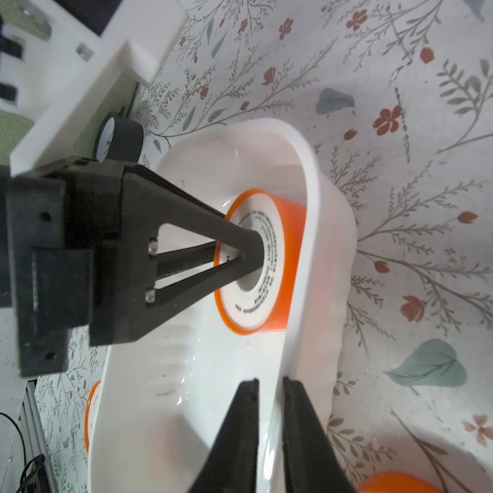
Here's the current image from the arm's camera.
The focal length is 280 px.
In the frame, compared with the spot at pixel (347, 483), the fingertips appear higher.
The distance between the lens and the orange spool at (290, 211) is 14.4 cm.
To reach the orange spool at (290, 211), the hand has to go right.
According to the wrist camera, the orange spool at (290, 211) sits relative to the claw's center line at 3.6 cm up.
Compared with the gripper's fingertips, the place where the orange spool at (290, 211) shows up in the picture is higher.
